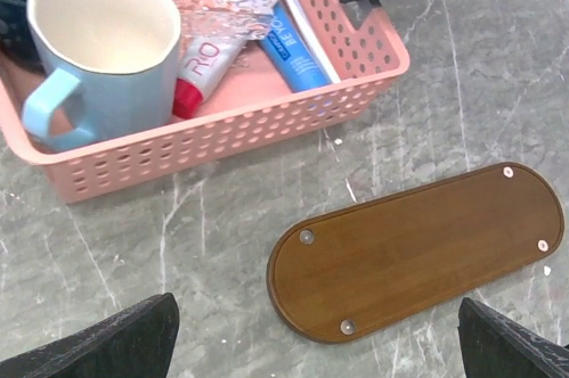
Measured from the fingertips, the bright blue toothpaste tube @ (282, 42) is 35 cm away.
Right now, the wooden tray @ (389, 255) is 26 cm from the gripper tips.
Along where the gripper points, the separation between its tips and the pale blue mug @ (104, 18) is 22 cm.
